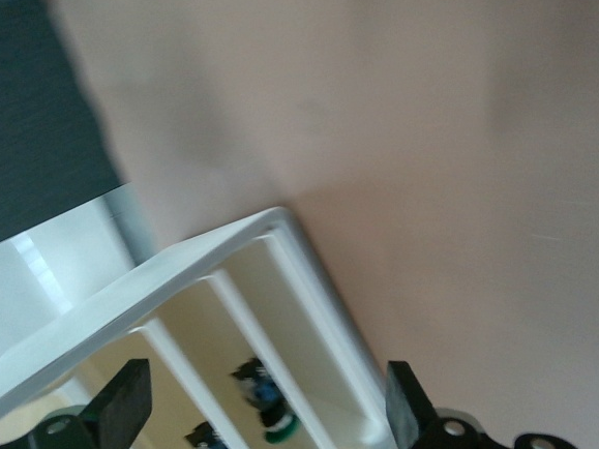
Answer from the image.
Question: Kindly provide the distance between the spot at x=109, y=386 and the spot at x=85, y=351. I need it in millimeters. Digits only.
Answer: 175

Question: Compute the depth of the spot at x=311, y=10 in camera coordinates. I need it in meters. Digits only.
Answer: 0.25

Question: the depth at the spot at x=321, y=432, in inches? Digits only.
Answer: 15

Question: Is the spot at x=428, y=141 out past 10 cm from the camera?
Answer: Yes.

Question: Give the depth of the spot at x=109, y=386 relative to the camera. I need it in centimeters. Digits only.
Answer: 13

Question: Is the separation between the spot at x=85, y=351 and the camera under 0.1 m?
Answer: No.

